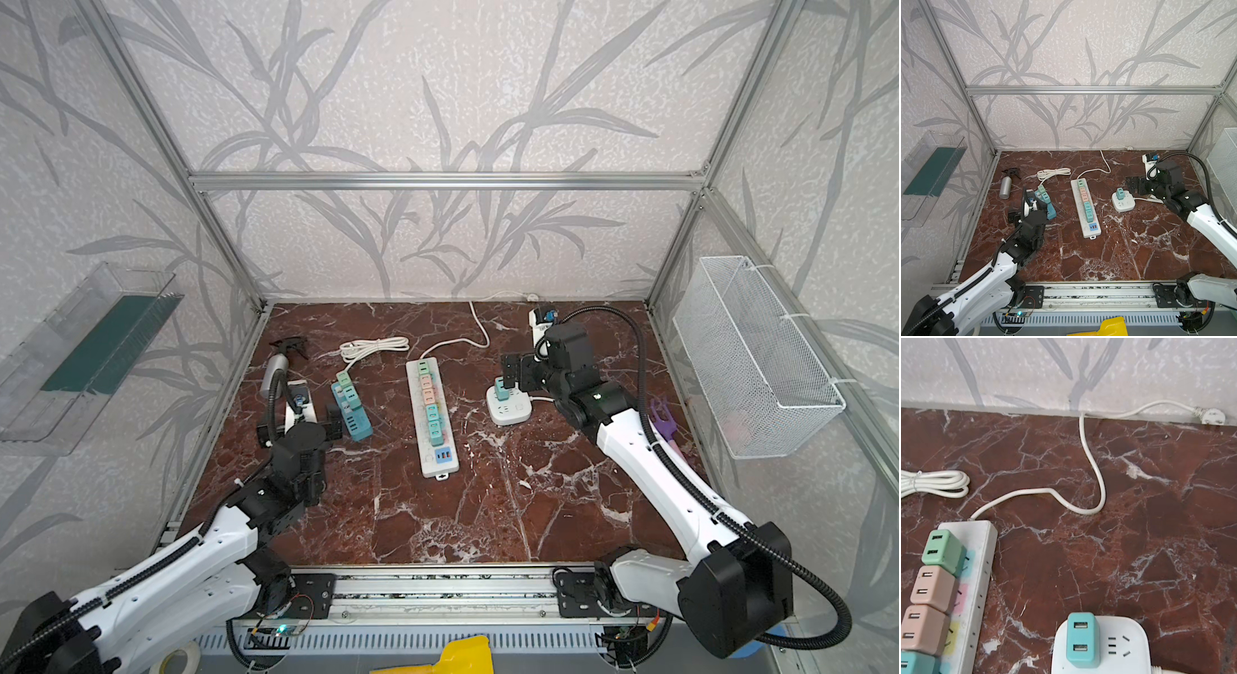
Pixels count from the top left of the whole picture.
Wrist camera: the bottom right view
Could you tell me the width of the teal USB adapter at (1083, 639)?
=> 0.029 m
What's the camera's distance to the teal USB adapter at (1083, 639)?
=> 0.262 m
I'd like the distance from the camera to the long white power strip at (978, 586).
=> 0.355 m
